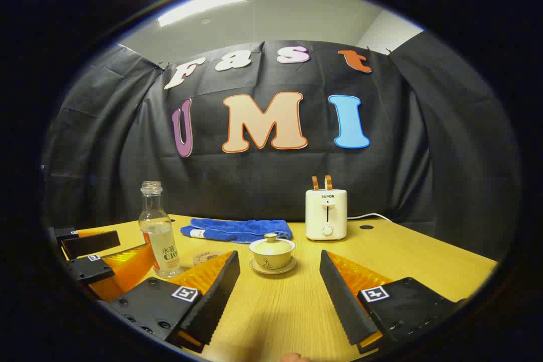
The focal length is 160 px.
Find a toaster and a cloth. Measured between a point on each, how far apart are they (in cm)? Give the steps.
Toaster: pixel (327, 215), depth ~ 44.3 cm
Cloth: pixel (237, 232), depth ~ 48.8 cm
Difference in the image plane ~ 28.4 cm
Depth difference = 48.8 - 44.3 = 4.5 cm
Straight-line distance = sqrt(difference in the image plane**2 + depth difference**2) = sqrt(28.4**2 + 4.5**2) = 28.8 cm
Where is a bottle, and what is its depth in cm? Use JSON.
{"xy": [154, 223], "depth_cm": 19.3}
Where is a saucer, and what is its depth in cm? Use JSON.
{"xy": [255, 265], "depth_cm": 27.8}
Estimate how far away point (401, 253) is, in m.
0.276
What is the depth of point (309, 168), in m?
0.675
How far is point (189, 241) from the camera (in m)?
0.422
